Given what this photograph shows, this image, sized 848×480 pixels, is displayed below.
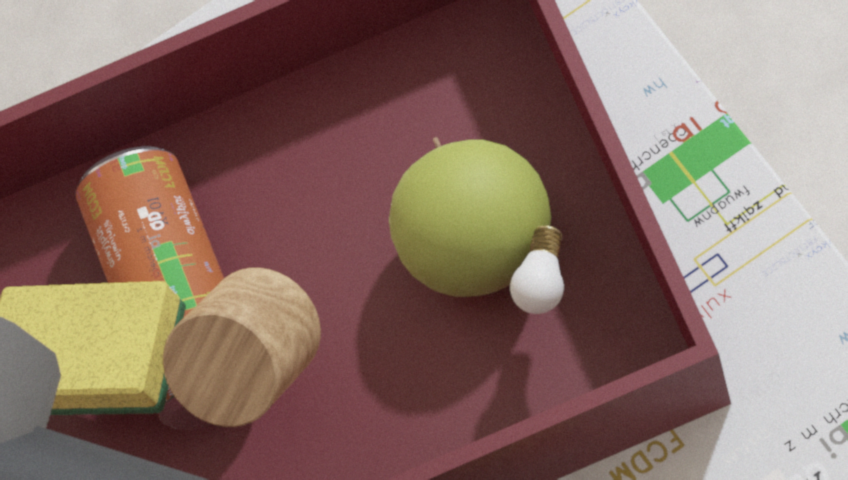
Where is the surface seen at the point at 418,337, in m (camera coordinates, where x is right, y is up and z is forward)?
(-0.003, -0.047, 1.516)

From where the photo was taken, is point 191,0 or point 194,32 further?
point 191,0

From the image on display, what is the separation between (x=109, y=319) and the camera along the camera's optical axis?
4.812ft

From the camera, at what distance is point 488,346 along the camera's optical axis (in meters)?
1.509

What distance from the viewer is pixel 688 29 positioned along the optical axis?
2.537 meters

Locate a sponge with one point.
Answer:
(101, 341)

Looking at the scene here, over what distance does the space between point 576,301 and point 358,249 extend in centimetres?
11.2

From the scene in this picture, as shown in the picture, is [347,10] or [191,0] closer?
[347,10]

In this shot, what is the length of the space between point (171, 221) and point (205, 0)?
1132mm

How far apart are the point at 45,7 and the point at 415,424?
4.001 ft

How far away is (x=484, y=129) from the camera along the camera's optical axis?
1550 mm

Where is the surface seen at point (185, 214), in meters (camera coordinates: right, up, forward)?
(-0.116, 0.012, 1.514)

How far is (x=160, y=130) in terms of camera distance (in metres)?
1.579

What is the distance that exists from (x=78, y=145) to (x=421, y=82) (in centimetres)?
17.4

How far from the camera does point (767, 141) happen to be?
8.172ft

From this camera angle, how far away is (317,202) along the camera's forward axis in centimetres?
155.1

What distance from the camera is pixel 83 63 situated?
261.8 cm

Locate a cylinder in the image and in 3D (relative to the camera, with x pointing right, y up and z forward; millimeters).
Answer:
(241, 347), at (-82, -48, 1406)
